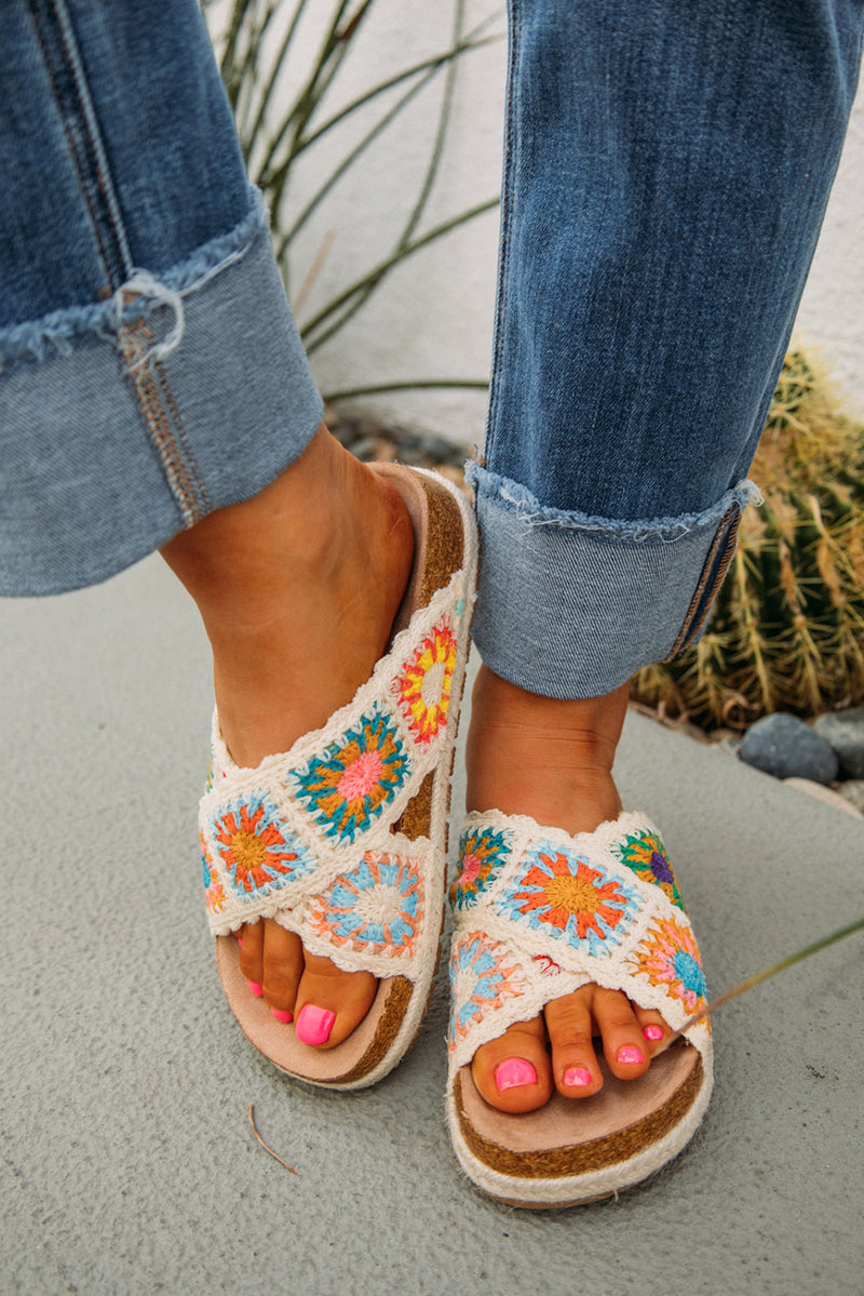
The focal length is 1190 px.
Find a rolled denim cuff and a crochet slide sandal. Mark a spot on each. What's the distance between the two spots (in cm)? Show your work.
Rolled denim cuff: pixel (592, 586), depth ≈ 46.7 cm
Crochet slide sandal: pixel (355, 816), depth ≈ 44.1 cm
Gap across the image ≈ 12.6 cm
Depth gap = 46.7 - 44.1 = 2.6 cm
Total distance = √(gap across the image² + depth gap²) = √(12.6² + 2.6²) = 12.9 cm
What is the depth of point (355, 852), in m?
0.441
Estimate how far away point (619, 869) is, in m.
0.463
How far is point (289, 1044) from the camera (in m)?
0.445
